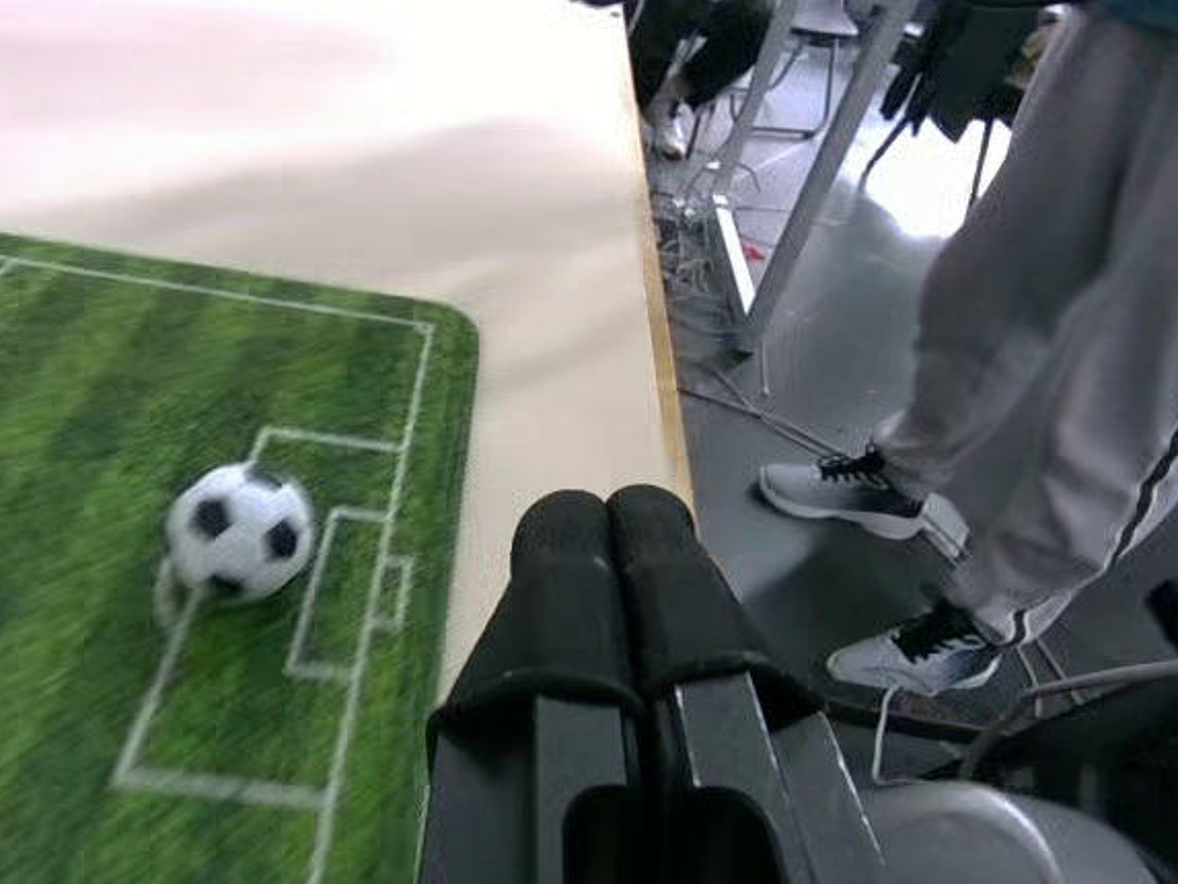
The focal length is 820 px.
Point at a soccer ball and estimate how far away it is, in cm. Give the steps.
Pixel: (241, 525)
Opposite edges: (171, 506), (307, 559)
Size in the image = sqrt((307 - 171)**2 + (559 - 506)**2) = 146 px
Actual size ~ 2.5 cm
Depth = focal length * actual size / size in the image = 820 * 2.5 / 146 = 14.0 cm
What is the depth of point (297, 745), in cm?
12.6
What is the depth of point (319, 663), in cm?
13.7
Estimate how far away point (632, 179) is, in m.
0.30
